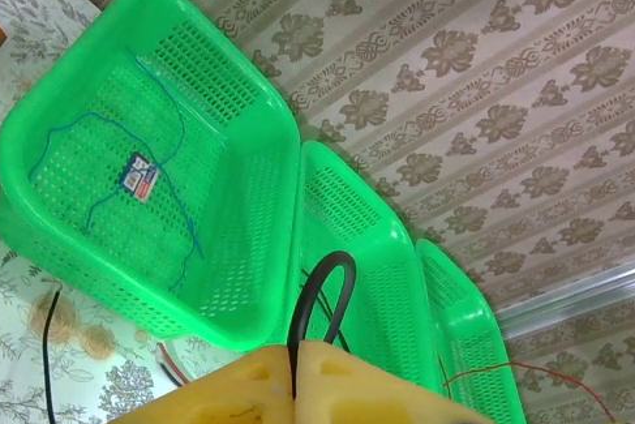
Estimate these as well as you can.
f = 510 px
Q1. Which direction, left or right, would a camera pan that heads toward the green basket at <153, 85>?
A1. left

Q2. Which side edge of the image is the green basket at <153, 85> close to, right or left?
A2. left

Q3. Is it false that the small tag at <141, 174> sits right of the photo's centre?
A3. yes

